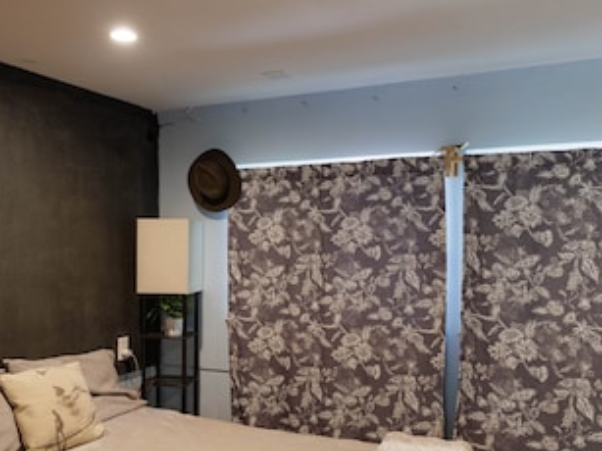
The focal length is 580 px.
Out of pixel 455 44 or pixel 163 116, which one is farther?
pixel 163 116

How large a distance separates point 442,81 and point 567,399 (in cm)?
184

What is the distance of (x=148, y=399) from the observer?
153 inches

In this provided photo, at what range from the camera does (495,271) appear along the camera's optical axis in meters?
3.12

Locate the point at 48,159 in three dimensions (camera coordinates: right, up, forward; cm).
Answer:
(-144, 36, 328)

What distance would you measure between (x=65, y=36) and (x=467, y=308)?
2.42 m

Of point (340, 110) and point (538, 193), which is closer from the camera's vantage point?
point (538, 193)

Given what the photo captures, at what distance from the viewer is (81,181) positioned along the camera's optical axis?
3498mm

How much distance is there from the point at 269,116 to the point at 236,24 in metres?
1.27

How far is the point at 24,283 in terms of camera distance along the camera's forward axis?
3.08m

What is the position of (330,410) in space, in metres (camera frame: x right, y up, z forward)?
(0.17, -1.12, 3.42)

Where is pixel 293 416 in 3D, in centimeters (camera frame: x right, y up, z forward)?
(-5, -119, 351)

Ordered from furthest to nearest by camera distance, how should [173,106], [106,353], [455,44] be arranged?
[173,106] → [106,353] → [455,44]

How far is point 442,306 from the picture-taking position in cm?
323

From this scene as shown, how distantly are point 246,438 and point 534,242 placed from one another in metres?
1.80

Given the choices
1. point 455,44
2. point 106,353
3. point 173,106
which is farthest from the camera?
point 173,106

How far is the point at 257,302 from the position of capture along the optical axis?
3.67m

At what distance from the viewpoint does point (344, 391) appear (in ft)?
11.1

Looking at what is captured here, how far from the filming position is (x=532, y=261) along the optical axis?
305 cm

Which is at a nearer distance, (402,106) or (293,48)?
(293,48)

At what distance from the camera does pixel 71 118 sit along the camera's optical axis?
3466 mm

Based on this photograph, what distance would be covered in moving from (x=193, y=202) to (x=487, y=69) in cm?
203

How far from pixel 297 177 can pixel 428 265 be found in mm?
968
